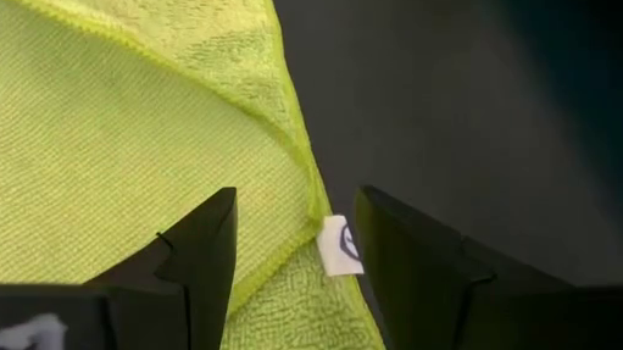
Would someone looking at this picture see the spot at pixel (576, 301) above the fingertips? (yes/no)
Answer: no
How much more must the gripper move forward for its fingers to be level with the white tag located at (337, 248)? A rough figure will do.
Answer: approximately 2 centimeters
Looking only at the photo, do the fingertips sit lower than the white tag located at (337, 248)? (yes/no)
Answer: no
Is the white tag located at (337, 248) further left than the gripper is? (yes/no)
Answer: no
